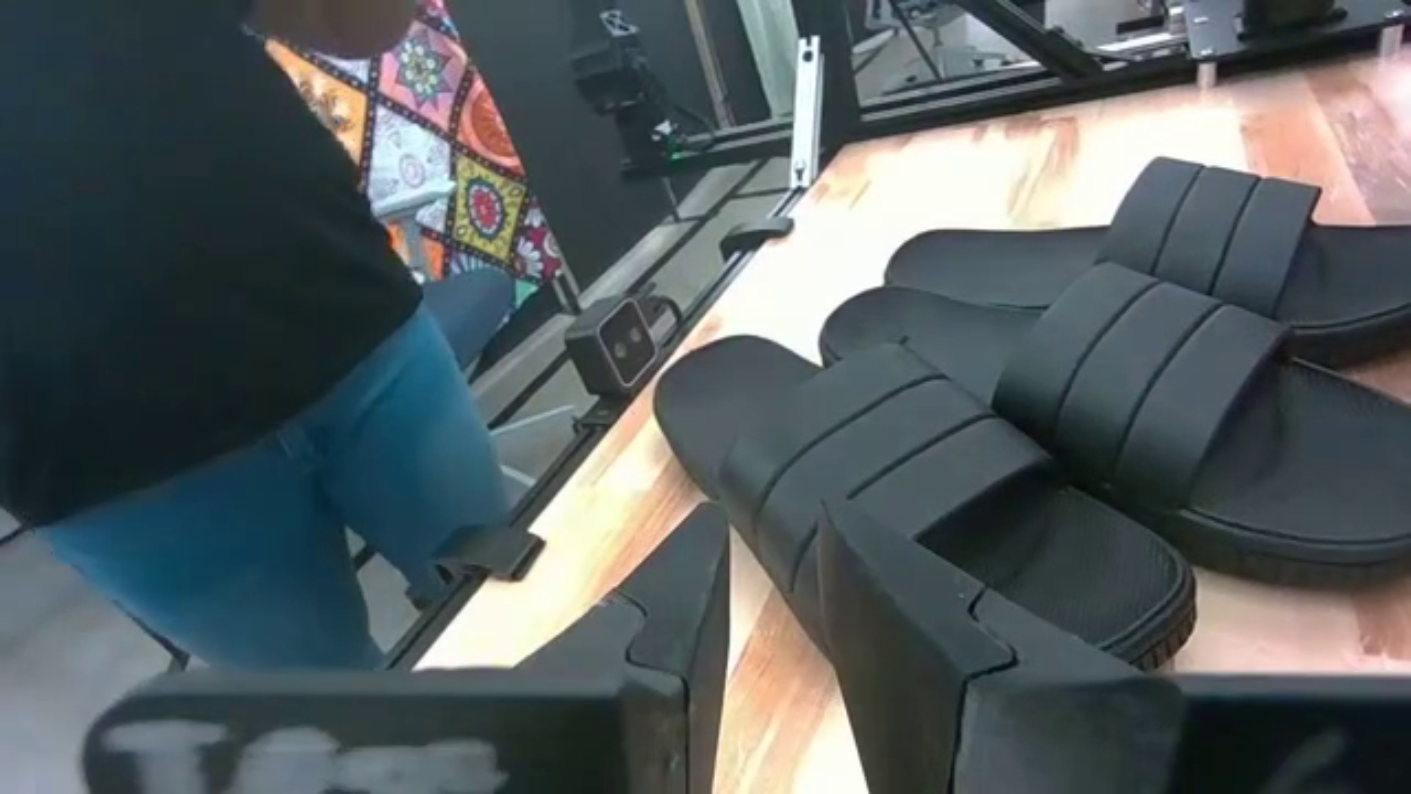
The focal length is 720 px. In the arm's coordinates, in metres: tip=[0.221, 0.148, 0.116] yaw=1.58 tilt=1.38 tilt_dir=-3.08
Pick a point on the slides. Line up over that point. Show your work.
Slides: at (993, 464)
Going straight down, the gripper lands: below the picture
Error right in the picture ≈ 0.059 m
Error up in the picture ≈ 0.100 m
Picture right, in the arm's axes = (cos(yaw), sin(yaw)) = (cos(1.58), sin(1.58)) = (-0.009, 1.000)
Picture up, in the arm's axes = (-sin(yaw), cos(yaw)) = (-1.000, -0.009)
Move = error right × picture right + error up × picture up = 0.059 × (-0.009, 1.000) + 0.100 × (-1.000, -0.009) = (-0.101, 0.058) m
Target = tip + move = (0.221, 0.148) + (-0.101, 0.058) = (0.120, 0.206) m
Length of the move = √((-0.101)² + 0.058²) = 0.116 m
Lined up before moving (within 0.02 m)? 0.116 ≥ 0.02, so no
